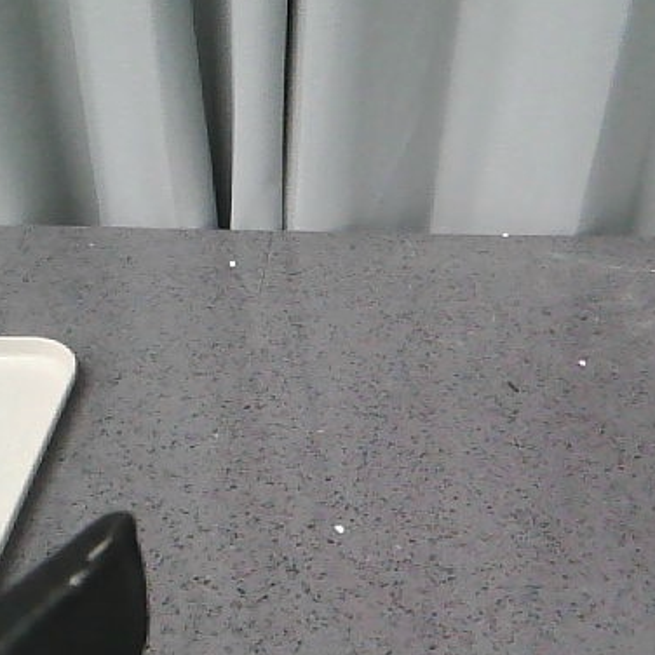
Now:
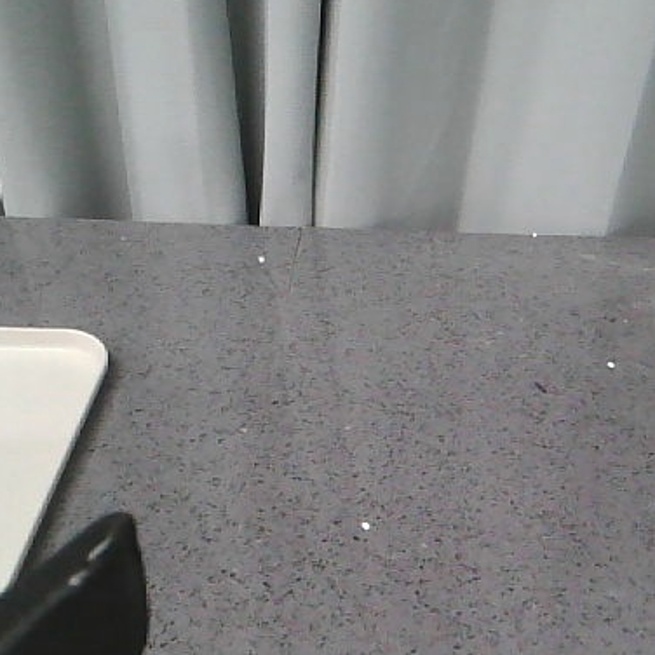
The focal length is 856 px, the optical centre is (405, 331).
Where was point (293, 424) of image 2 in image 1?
[266, 428]
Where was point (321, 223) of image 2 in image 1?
[292, 226]
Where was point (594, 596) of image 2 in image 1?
[568, 593]
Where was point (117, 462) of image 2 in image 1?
[88, 471]
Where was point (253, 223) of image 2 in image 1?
[223, 227]
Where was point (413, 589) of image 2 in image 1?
[388, 591]
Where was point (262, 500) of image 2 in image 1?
[234, 506]
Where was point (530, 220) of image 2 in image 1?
[501, 220]
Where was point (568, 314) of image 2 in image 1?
[540, 313]
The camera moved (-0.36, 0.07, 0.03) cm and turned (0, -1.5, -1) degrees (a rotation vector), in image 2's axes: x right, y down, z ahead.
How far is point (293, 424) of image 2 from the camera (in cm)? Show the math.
Same point in image 1: (266, 428)
Lens distortion: small
Without the rotation = (266, 428) rotated by (0, 1.5, 1) degrees = (287, 425)
Disparity in x = 287 − 293 = -6 px, too small to triangulate
Depth by eye ≈ 49.6 cm
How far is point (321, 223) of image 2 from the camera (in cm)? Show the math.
Same point in image 1: (292, 226)
Lens distortion: small
Without the rotation = (292, 226) rotated by (0, 1.5, 1) degrees = (317, 225)
Disparity in x = 317 − 321 = -4 px, too small to triangulate
Depth by eye ≈ 68.4 cm
